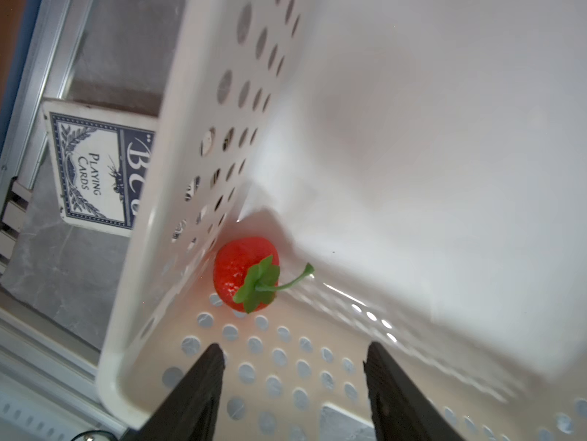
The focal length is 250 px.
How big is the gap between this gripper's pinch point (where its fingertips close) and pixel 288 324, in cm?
5.8

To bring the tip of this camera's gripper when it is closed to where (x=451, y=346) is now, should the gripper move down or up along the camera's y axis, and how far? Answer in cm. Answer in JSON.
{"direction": "down", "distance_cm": 3.1}

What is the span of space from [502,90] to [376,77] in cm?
6.0

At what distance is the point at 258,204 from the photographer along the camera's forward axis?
14.8cm

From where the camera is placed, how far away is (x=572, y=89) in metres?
0.113

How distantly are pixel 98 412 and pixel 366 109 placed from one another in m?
0.325

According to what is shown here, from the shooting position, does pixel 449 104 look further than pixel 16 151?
No

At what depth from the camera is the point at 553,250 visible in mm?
138

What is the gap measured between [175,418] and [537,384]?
23.3cm

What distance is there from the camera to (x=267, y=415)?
4.43 inches

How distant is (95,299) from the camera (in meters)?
0.187

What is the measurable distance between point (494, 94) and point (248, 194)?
0.134 m

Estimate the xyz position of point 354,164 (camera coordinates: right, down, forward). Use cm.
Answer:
(3.3, -2.9, 13.5)

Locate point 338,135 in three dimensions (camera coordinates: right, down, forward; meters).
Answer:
(0.024, -0.042, 0.131)

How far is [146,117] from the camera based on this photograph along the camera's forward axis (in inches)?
4.78

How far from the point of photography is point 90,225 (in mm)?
144

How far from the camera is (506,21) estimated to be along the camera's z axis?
10.7 cm

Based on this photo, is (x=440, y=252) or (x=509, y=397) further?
(x=509, y=397)

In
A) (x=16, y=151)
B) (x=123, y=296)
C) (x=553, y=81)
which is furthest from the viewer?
(x=16, y=151)

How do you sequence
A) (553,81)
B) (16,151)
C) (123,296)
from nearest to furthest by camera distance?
(123,296), (553,81), (16,151)

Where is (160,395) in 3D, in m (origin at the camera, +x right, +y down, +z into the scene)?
(-0.052, 0.064, 0.098)

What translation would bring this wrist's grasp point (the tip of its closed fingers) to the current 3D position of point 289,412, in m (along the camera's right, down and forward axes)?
(-0.003, 0.036, 0.022)

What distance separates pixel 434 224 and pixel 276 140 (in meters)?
0.100

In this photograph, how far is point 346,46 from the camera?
117 millimetres

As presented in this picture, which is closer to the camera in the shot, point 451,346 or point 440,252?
point 440,252

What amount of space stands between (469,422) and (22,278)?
331mm

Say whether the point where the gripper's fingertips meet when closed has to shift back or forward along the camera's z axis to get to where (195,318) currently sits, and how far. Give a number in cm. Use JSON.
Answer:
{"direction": "forward", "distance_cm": 3.1}
